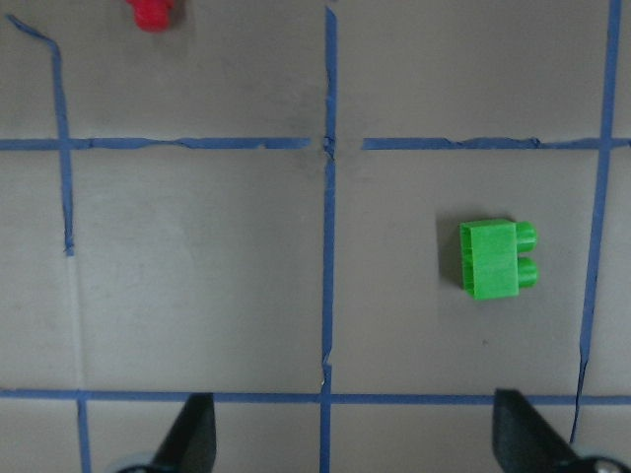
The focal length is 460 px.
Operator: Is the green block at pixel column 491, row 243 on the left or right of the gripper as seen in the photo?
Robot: right
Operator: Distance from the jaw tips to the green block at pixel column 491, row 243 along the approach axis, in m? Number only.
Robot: 0.232
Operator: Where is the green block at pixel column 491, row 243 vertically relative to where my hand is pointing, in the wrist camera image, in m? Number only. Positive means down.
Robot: -0.026
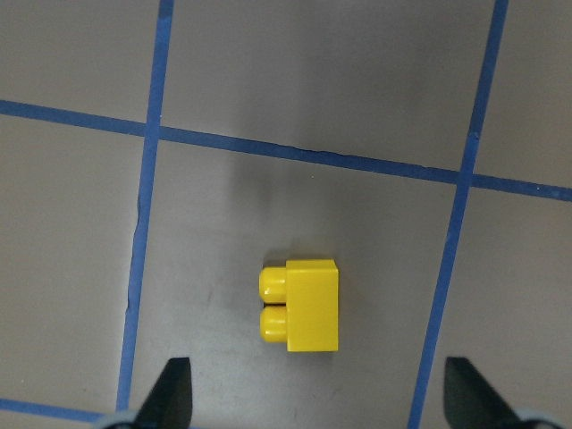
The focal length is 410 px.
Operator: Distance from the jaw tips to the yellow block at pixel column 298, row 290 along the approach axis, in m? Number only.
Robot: 0.132
